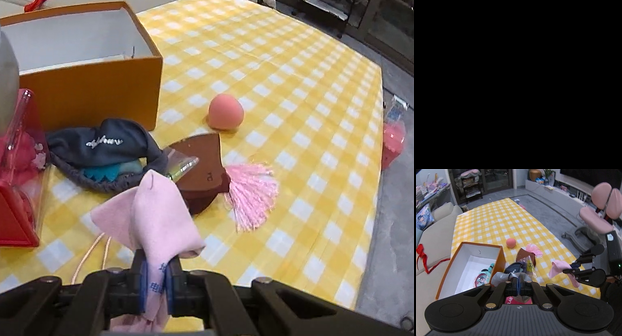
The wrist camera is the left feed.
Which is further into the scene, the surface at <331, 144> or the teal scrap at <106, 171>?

The surface at <331, 144>, I'd say.

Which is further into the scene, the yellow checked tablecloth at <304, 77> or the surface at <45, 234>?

The yellow checked tablecloth at <304, 77>, I'd say.

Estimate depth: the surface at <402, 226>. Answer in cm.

It's 97.6 cm away.

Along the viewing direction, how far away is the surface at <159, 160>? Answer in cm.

Roughly 31.6 cm.

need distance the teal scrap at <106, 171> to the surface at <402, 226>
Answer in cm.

That's roughly 111.8 cm.

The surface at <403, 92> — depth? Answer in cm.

Estimated at 181.0 cm.

